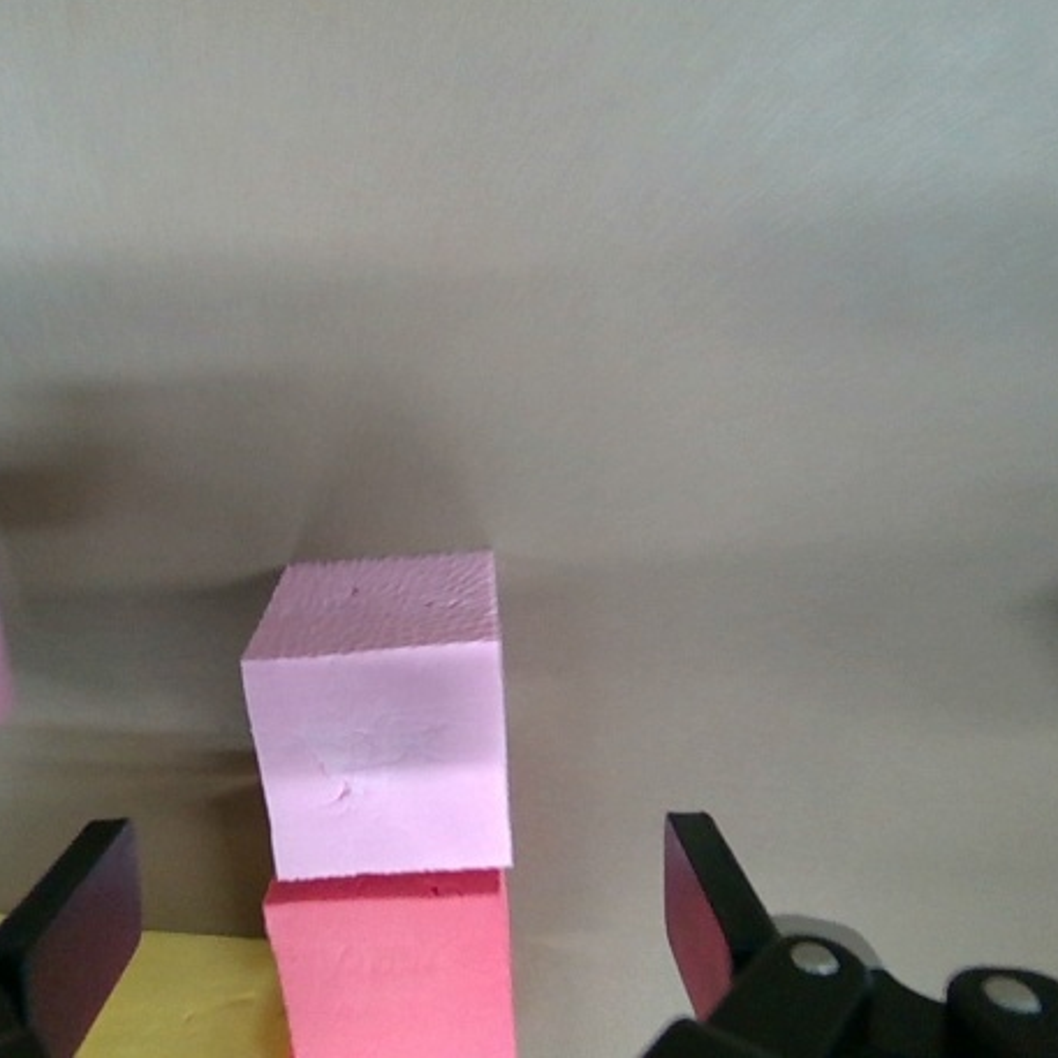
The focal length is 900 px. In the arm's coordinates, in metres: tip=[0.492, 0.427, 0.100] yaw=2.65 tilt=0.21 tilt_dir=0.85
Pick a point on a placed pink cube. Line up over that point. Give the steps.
Placed pink cube: at (380, 709)
Going straight down, the gripper lands at: (421, 706)
Gap right in the picture ≈ -0.009 m
Gap up in the picture ≈ 0.000 m
Picture right, in the arm's axes = (cos(yaw), sin(yaw)) = (cos(2.65), sin(2.65)) = (-0.882, 0.472)
Picture up, in the arm's axes = (-sin(yaw), cos(yaw)) = (-0.472, -0.882)
Move = gap right × picture right + gap up × picture up = -0.009 × (-0.882, 0.472) + 0.000 × (-0.472, -0.882) = (0.008, -0.004) m
Target = tip + move = (0.492, 0.427) + (0.008, -0.004) = (0.500, 0.423) m
Length of the move = √(0.008² + (-0.004)²) = 0.009 m
Lined up already (within 0.02 m)? 0.009 < 0.02, so yes
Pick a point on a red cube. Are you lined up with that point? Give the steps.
Red cube: at (390, 968)
Going straight down, the gripper lands at: (421, 706)
Gap right in the picture ≈ -0.009 m
Gap up in the picture ≈ -0.080 m
Picture right, in the arm's axes = (cos(yaw), sin(yaw)) = (cos(2.65), sin(2.65)) = (-0.882, 0.472)
Picture up, in the arm's axes = (-sin(yaw), cos(yaw)) = (-0.472, -0.882)
Move = gap right × picture right + gap up × picture up = -0.009 × (-0.882, 0.472) + (-0.080) × (-0.472, -0.882) = (0.046, 0.066) m
Target = tip + move = (0.492, 0.427) + (0.046, 0.066) = (0.538, 0.493) m
Length of the move = √(0.046² + 0.066²) = 0.080 m
Lined up (within 0.02 m)? 0.080 ≥ 0.02, so no
